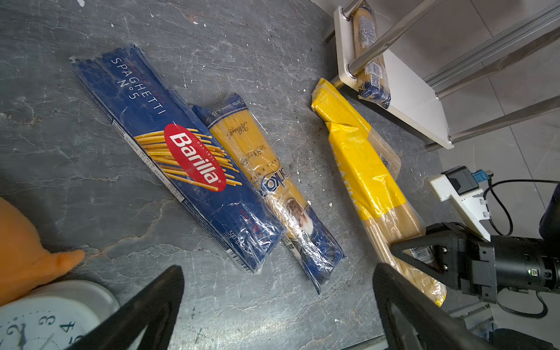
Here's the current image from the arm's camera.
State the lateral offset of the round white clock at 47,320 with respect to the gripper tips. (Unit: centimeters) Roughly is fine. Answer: Just about 15 centimeters to the left.
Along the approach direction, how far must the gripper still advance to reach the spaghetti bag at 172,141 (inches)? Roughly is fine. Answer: Estimated 5 inches.
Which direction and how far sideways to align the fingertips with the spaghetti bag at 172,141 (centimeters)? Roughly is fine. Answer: Close to 11 centimeters to the left.
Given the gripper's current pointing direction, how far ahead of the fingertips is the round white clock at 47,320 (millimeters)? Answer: About 15 millimeters along the axis.
